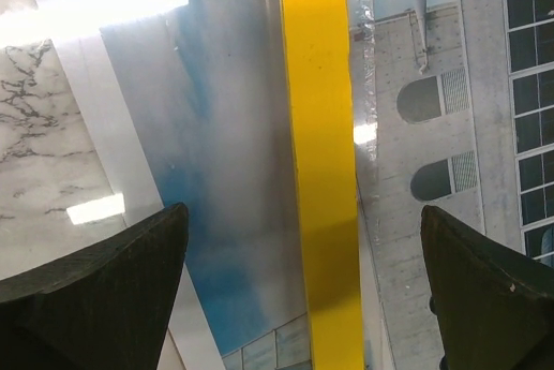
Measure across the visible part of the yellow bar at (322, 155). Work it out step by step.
Physical size ≈ 2.1 cm
Endpoints: (295, 157), (354, 154)
Apparent size = √((354 - 295)² + (157 - 154)²) = 59 px
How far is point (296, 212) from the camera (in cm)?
17.1
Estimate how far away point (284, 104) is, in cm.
15.9
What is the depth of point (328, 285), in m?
0.157
